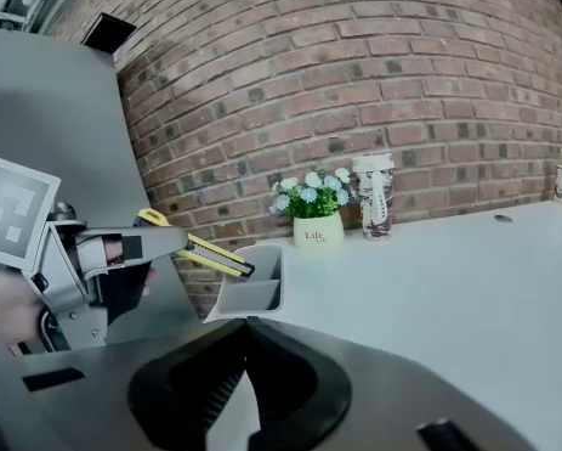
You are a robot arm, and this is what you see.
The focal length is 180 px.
Which sits closer to the camera, the spot at pixel column 119, row 170 or the spot at pixel column 399, row 271, in this frame?
1: the spot at pixel column 399, row 271
2: the spot at pixel column 119, row 170
Answer: 1: the spot at pixel column 399, row 271
is the spot at pixel column 403, row 339 behind the spot at pixel column 209, row 128 depth-wise
1: Yes
2: No
Answer: 2: No
Between the spot at pixel column 209, row 128 and the spot at pixel column 403, row 339, how far is it?
1: 40 inches
2: 24 inches
Answer: 2: 24 inches
how far is it the spot at pixel column 129, row 103 to the spot at pixel column 119, row 170
1: 11 inches
2: 5 inches
Answer: 1: 11 inches
how far is the spot at pixel column 399, row 271 from the spot at pixel column 250, row 306 in real life
1: 10 inches
2: 41 inches
3: 21 inches
4: 5 inches
Answer: 1: 10 inches
The spot at pixel column 250, row 306 — depth?
1: 15 inches
2: 7 inches
3: 10 inches
Answer: 3: 10 inches
What's the camera's distance to the spot at pixel column 129, row 103?
1: 25 inches
2: 17 inches
Answer: 2: 17 inches
Quick one: depth of the spot at pixel column 194, row 118?
1: 8 inches
2: 18 inches
Answer: 2: 18 inches
